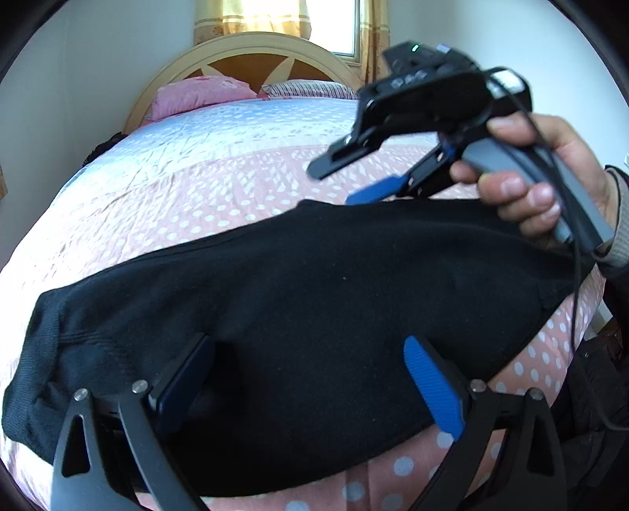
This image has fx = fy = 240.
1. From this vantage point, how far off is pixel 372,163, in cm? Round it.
32 cm
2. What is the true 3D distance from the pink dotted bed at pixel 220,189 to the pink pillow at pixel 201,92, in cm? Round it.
121 cm
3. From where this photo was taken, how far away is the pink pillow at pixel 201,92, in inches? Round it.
38 in
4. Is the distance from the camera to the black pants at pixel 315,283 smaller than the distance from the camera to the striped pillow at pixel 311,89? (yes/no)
yes
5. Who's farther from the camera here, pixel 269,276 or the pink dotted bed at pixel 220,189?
the pink dotted bed at pixel 220,189
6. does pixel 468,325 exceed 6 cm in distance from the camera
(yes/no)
yes
